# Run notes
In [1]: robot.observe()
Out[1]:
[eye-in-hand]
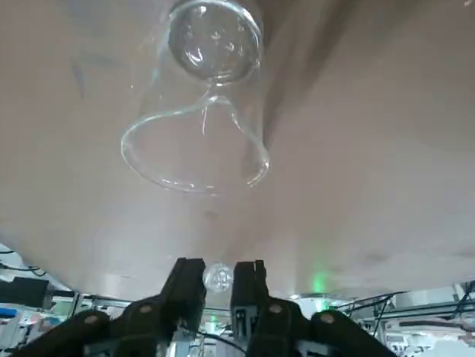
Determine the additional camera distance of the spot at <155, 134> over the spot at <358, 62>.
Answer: Close to 9.0 centimetres.
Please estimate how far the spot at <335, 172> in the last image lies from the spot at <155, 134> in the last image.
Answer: Around 20.2 centimetres, point to point.
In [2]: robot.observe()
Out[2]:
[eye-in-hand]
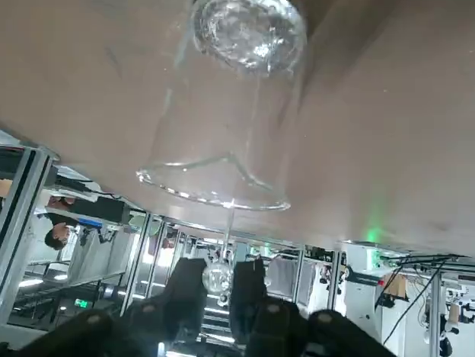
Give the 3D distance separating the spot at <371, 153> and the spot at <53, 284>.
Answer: About 638.9 centimetres.
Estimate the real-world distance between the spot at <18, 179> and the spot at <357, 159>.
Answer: Close to 65.4 centimetres.
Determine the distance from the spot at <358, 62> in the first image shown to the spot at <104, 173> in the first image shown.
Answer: About 31.4 centimetres, straight-line.
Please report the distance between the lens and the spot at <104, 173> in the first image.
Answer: 37.5 centimetres from the camera.
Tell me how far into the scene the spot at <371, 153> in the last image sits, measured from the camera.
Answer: It's 30.0 centimetres away.
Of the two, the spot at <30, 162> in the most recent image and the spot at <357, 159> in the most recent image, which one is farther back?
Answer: the spot at <30, 162> in the most recent image
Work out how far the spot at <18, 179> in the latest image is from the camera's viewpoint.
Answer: Looks like 61.0 centimetres.
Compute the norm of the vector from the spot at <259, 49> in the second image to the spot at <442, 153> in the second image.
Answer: Roughly 20.5 centimetres in a straight line.
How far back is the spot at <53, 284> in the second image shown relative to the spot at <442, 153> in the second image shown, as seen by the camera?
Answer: by 503.1 centimetres
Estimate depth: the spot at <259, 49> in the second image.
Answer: Its depth is about 18.0 centimetres.
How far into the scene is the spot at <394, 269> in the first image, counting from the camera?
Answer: Roughly 70.8 centimetres.
